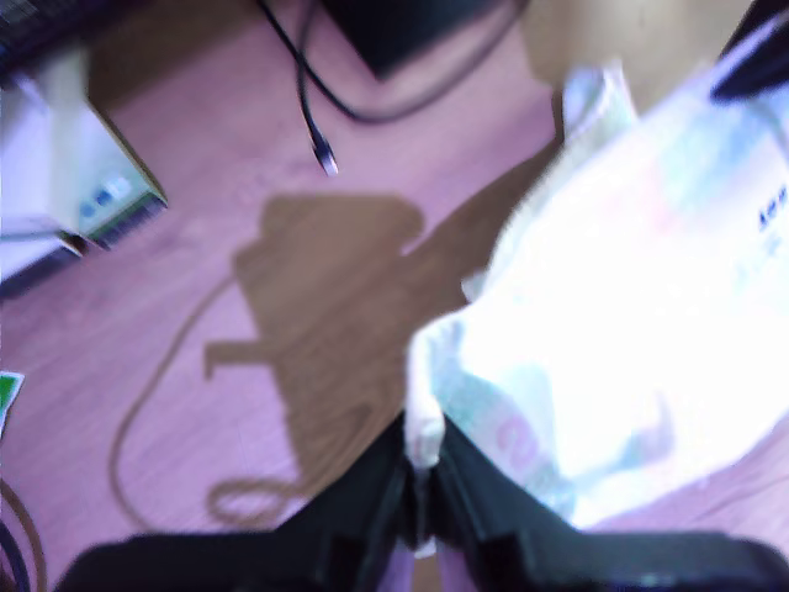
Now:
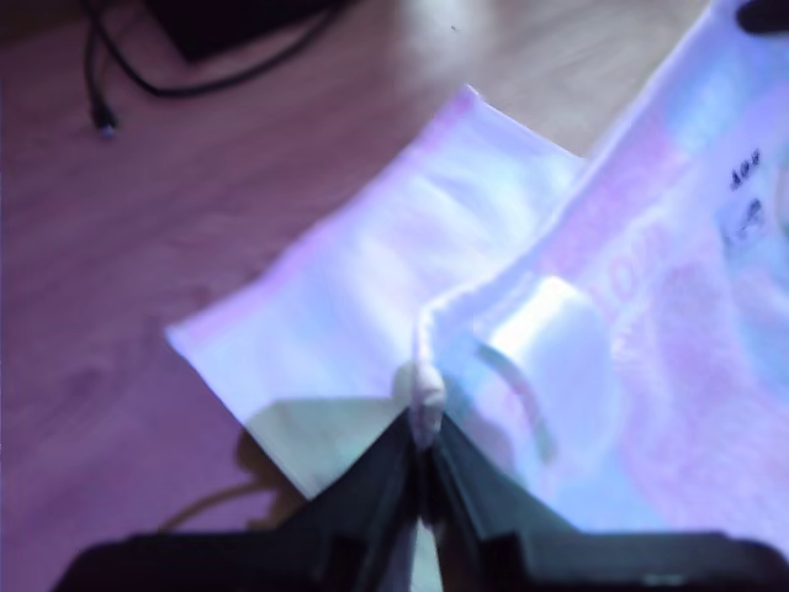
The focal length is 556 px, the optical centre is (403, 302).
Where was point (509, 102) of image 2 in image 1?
hidden
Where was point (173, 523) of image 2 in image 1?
hidden
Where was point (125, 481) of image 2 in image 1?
hidden
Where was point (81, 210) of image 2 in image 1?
[319, 252]
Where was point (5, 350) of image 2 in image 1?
[293, 388]
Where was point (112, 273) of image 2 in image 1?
[361, 315]
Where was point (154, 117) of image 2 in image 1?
[359, 147]
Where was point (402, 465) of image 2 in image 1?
on the gripper
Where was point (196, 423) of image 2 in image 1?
hidden
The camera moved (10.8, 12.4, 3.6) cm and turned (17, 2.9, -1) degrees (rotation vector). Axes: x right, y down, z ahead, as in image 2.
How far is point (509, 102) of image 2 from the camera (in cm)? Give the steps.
In image 1: hidden, so can't triangulate
Depth by eye ≈ 35.8 cm
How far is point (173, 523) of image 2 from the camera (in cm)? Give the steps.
In image 1: hidden, so can't triangulate
Depth by eye ≈ 23.3 cm
